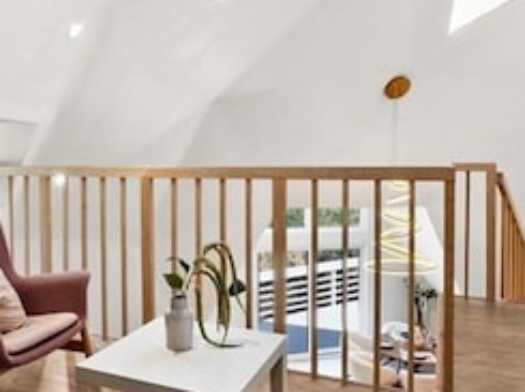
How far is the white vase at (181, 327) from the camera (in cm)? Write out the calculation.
Endpoints: (178, 293), (178, 353)
Real span ≈ 19.5 cm
Apparent span = 353 - 293 = 60 px
Focal length ≈ 550 px
Depth = focal length * real span / apparent span = 550 * 19.5 / 60 = 178.8 cm
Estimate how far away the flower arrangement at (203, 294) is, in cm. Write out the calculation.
Endpoints: (197, 252), (237, 344)
Real span ≈ 33.5 cm
Apparent span = sqrt((237 - 197)^2 + (344 - 252)^2) = 100 px
Depth = focal length * real span / apparent span = 550 * 33.5 / 100 = 184.2 cm
